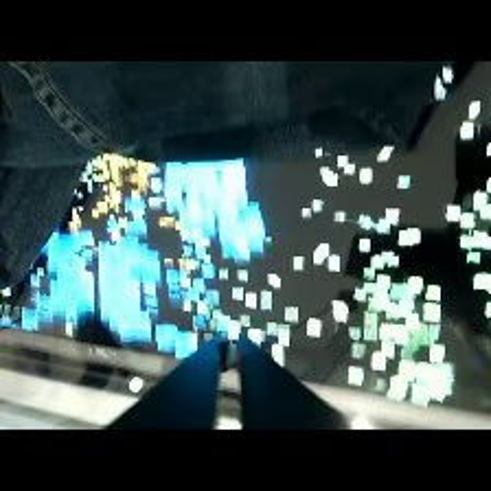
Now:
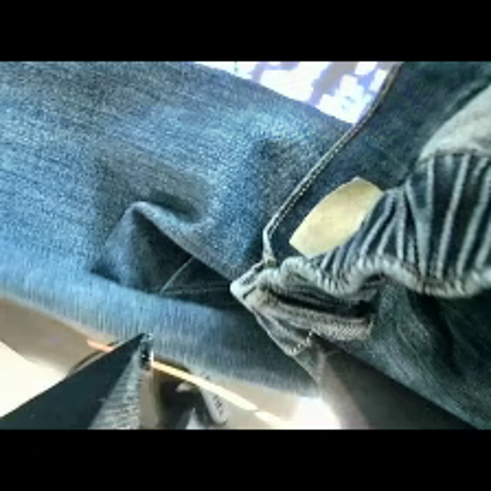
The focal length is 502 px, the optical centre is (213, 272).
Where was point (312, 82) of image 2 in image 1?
out of view
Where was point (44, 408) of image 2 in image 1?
on the gripper
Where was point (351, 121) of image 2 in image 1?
out of view
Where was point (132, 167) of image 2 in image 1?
out of view
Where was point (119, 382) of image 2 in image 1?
on the gripper
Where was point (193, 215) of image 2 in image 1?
out of view
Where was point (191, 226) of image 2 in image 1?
out of view
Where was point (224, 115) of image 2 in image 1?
out of view
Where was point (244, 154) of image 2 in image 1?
out of view
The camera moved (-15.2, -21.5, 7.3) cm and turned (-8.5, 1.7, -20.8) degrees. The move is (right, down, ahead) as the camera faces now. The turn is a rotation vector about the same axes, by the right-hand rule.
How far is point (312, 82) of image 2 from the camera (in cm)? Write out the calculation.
Same point in image 1: out of view, so can't triangulate
Depth: about 19.8 cm
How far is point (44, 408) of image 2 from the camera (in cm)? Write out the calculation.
Same point in image 1: it moves with the camera, so can't triangulate
Depth: about 11.2 cm
